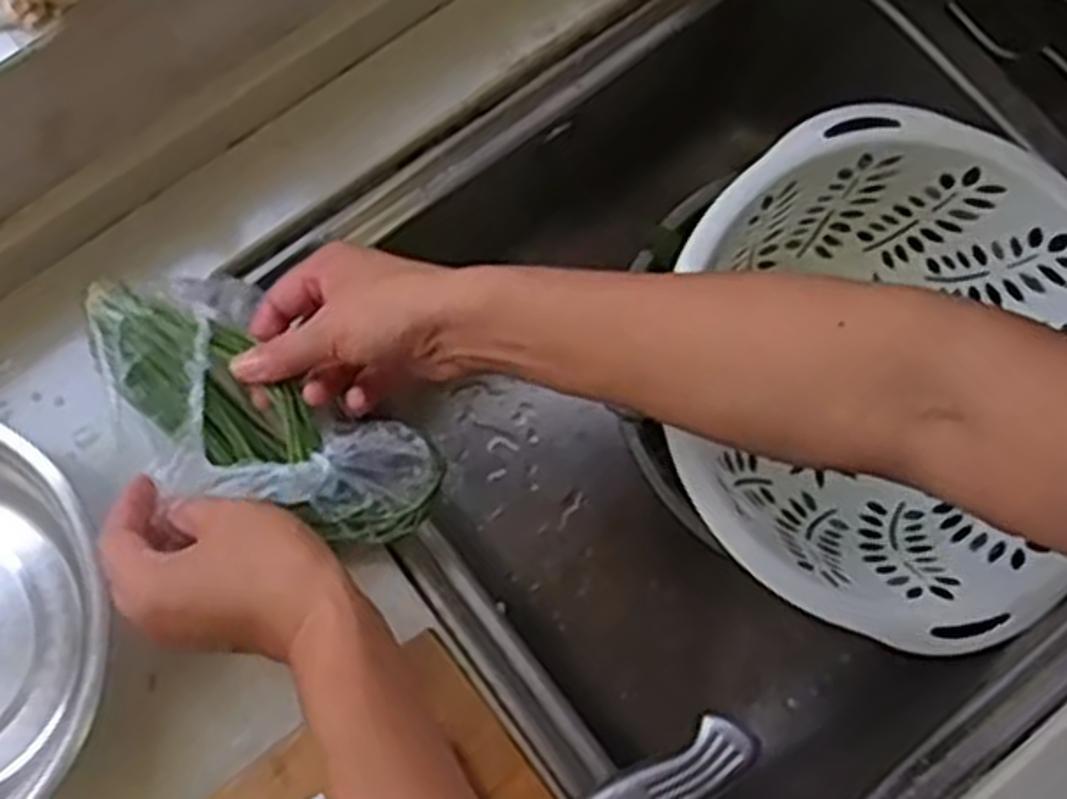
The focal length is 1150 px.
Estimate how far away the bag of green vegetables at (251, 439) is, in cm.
57.5
